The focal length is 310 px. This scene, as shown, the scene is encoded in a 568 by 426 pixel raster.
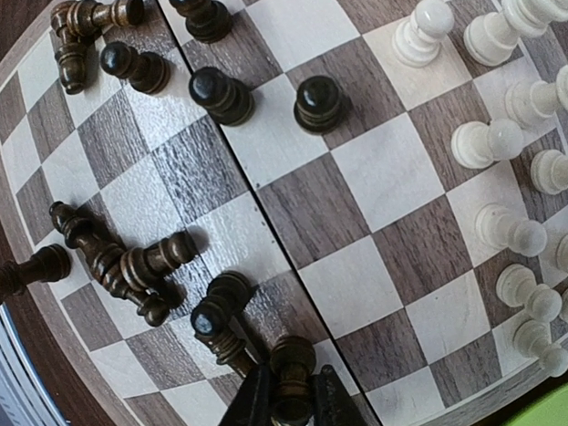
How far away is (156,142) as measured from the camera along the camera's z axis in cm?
10.6

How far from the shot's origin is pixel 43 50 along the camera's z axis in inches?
4.23

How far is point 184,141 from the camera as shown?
104 millimetres

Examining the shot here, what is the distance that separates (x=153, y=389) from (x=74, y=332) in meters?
0.051

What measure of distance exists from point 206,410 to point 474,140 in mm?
154

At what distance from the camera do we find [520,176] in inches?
3.58

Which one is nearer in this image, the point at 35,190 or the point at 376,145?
the point at 376,145

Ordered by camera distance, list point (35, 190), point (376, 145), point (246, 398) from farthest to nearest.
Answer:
point (35, 190) > point (376, 145) > point (246, 398)

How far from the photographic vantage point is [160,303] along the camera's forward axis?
10.4 centimetres

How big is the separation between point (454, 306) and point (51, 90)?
19.6 centimetres

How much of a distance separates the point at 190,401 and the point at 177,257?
77mm

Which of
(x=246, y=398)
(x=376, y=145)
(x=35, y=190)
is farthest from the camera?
(x=35, y=190)

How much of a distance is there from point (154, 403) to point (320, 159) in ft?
0.457

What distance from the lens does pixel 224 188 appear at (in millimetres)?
105

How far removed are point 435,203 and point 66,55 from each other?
15.3 centimetres

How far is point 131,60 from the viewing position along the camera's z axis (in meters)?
0.081

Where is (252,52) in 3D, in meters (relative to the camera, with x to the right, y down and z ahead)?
(-0.011, -0.055, 0.097)

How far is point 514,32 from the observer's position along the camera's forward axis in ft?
0.207

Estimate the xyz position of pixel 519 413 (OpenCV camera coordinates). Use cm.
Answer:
(13.1, 11.2, 11.2)

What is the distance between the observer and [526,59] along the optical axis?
3.30 inches

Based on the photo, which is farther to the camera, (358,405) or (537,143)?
(358,405)

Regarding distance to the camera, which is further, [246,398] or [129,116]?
[129,116]

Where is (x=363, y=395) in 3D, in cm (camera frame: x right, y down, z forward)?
(3.3, 7.5, 11.0)
